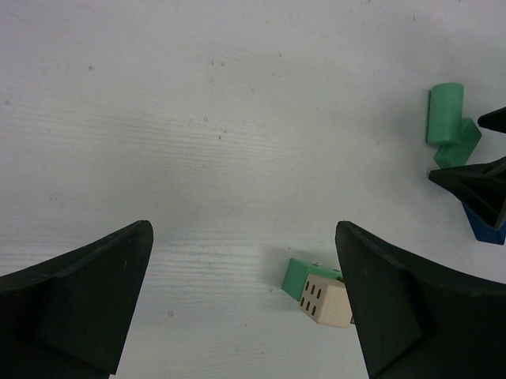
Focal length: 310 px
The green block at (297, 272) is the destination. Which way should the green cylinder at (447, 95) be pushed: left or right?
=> left
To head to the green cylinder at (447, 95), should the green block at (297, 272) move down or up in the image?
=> up
